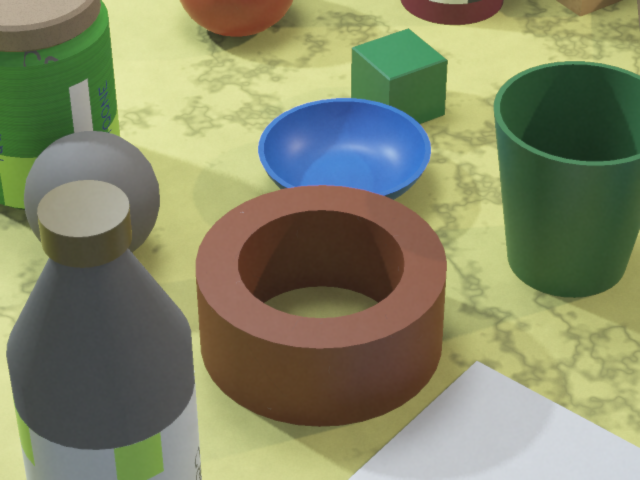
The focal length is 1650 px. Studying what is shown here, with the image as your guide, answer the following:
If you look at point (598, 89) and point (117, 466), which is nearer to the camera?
point (117, 466)

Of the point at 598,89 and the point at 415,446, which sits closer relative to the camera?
the point at 415,446

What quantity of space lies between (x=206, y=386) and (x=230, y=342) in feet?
0.129

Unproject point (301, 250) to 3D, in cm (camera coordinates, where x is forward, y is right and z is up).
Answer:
(79.7, -0.9, -0.5)

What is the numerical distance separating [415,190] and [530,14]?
0.191 m

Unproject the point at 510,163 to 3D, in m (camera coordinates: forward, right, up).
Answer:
(0.768, 0.088, 0.035)

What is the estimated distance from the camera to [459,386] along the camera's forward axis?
29.64 inches

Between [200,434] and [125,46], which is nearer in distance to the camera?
[200,434]

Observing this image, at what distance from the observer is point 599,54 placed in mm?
973

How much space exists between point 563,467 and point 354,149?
0.247 m

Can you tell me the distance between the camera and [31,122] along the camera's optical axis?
81.7cm

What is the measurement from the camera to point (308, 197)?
0.790m

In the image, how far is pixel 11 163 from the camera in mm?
834

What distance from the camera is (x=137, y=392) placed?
1.829ft

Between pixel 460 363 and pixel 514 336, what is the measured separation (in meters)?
0.033

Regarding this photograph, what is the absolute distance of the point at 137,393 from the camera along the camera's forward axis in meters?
0.558

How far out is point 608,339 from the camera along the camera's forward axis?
784 millimetres

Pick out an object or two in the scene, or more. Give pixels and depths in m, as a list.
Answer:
- block [401,75]: 0.889 m
